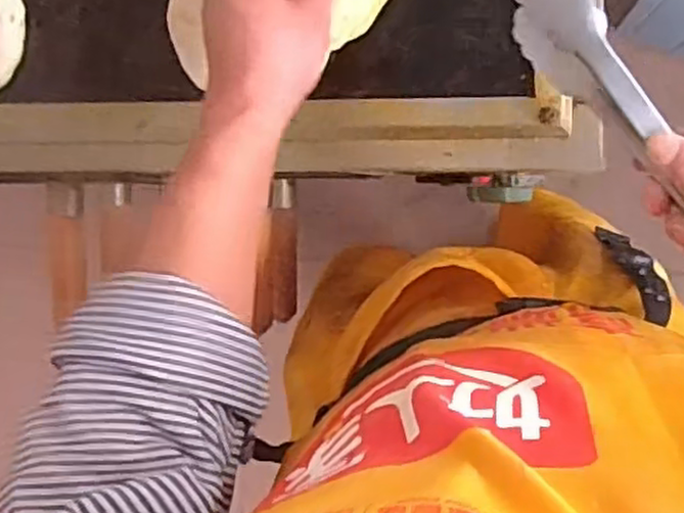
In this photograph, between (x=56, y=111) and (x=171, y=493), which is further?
(x=56, y=111)

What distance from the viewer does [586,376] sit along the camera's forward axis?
331 mm

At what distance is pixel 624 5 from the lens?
1.26 metres

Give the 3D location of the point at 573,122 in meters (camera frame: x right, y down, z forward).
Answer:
(0.181, -0.105, 0.544)

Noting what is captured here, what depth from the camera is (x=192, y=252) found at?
40.8 centimetres

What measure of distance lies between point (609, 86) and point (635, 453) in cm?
21.6

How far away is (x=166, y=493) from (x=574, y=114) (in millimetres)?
386

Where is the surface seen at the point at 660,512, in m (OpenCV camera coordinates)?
(0.113, 0.090, 0.252)

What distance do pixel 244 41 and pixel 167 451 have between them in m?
0.22

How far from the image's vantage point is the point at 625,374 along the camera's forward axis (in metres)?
0.33

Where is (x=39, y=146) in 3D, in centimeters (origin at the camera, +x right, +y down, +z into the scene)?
(-24.6, -9.4, 64.5)

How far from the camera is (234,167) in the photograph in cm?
41.7

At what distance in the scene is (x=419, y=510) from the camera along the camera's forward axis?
0.26 metres

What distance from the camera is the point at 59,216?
2.406ft

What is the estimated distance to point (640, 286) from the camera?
47.3cm

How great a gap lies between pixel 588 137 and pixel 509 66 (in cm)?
8.3

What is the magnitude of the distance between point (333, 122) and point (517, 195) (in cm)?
17.3

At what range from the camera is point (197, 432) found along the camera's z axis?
386 millimetres

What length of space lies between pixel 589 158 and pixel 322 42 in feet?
0.77
